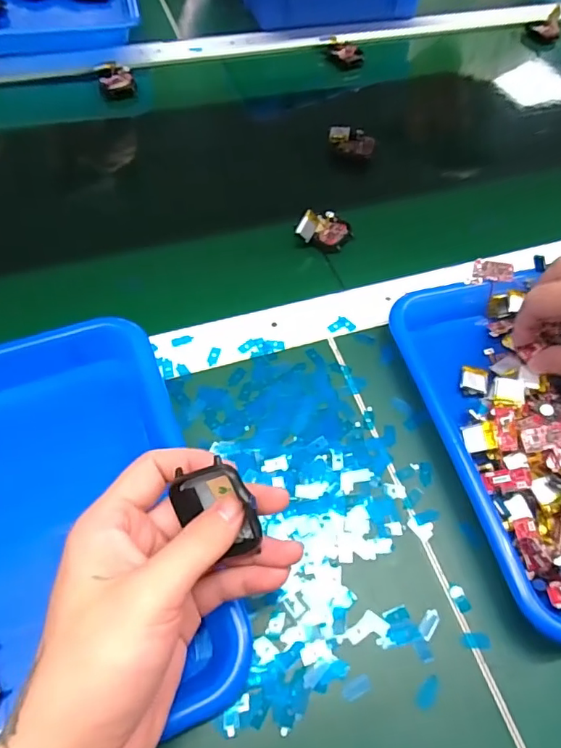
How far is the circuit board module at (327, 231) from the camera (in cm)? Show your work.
Edge pixels: (303, 214), (345, 244)
Real size ~ 4.6 cm
Size in the image = sqrt((345 - 303)**2 + (244 - 214)**2) = 52 px
Focal length ~ 510 px
Depth = focal length * real size / size in the image = 510 * 4.6 / 52 = 45.1 cm
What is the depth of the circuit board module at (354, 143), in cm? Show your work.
Edge pixels: (328, 136), (375, 148)
Real size ~ 5.1 cm
Size in the image = sqrt((375 - 328)**2 + (148 - 136)**2) = 49 px
Depth = focal length * real size / size in the image = 510 * 5.1 / 49 = 53.1 cm
